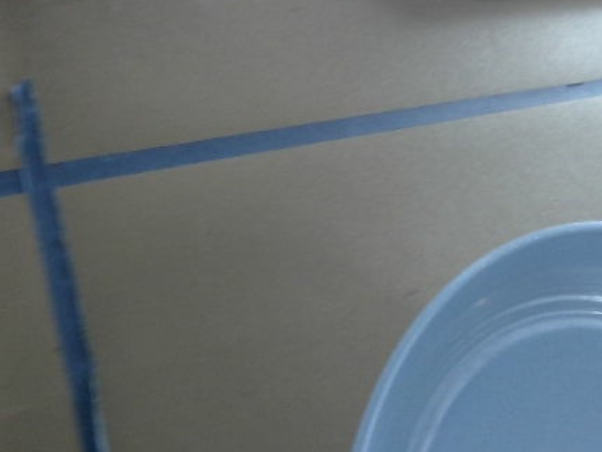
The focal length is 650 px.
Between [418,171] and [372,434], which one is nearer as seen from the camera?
[372,434]

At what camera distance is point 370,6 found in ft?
1.122

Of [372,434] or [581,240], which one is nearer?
[372,434]

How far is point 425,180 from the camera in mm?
318

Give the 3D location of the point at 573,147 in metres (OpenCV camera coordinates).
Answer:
(0.151, -0.044, 0.366)

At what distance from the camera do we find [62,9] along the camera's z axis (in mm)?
273

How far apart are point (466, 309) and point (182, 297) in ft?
0.375

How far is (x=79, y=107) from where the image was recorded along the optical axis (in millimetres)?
262

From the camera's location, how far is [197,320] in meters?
0.252

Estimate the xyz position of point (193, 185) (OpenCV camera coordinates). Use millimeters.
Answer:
(-44, -17, 270)

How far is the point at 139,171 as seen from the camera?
26.3 centimetres

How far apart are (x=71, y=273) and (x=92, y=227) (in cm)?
2.0

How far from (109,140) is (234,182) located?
5.4cm

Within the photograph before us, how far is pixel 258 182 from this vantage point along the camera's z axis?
0.282 metres

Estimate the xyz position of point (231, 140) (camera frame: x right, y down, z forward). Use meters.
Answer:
(-0.030, -0.037, 0.284)

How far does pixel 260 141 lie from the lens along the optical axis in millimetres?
290

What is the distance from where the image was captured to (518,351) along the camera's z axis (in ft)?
0.653

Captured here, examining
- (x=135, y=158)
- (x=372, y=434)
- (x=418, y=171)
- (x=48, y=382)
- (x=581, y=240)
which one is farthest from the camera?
(x=418, y=171)

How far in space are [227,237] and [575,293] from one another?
133mm

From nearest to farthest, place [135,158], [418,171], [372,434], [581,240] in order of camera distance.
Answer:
[372,434] → [581,240] → [135,158] → [418,171]

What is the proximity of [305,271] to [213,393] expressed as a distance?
6.4 cm

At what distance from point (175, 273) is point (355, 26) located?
16.3 centimetres
